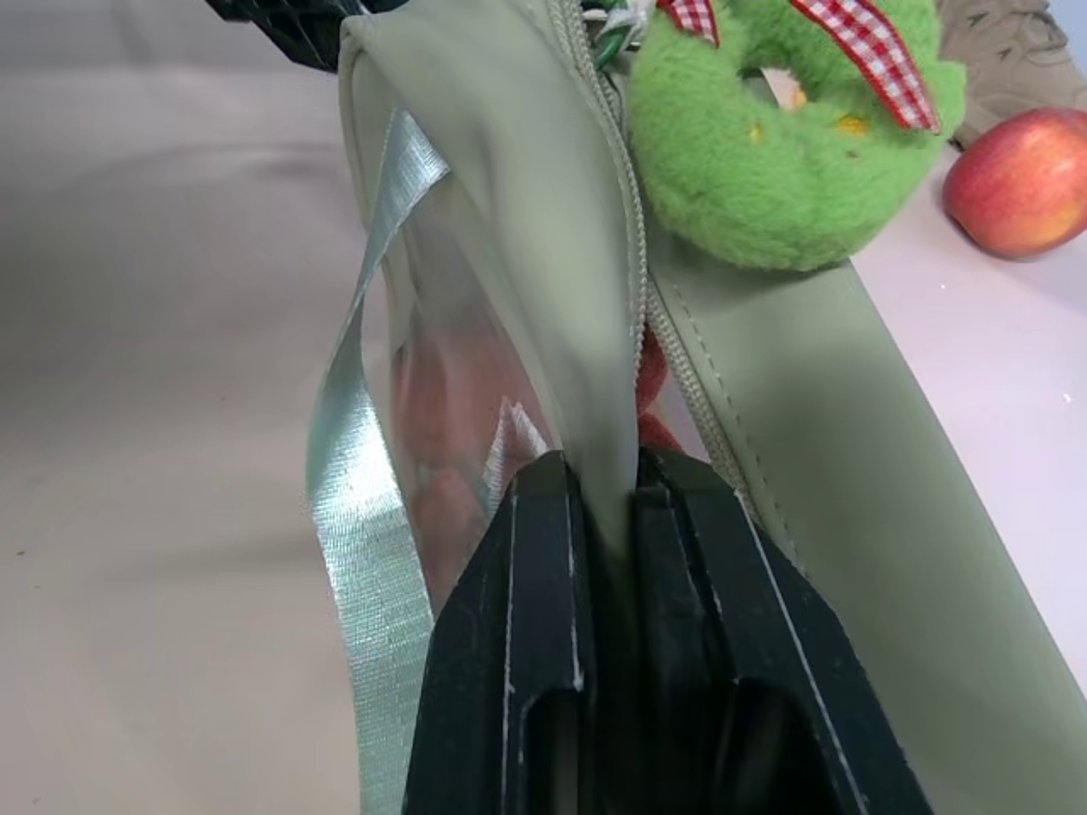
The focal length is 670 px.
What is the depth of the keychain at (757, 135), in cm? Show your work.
Actual size ≈ 5.0 cm
Edges: (630, 135), (941, 135)
Apparent size = 941 - 630 = 311 px
Distance from the camera = focal length * actual size / apparent size = 670 * 5.0 / 311 = 10.8 cm
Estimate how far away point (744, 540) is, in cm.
6.9
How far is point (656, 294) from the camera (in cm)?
10.3
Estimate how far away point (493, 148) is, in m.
0.10
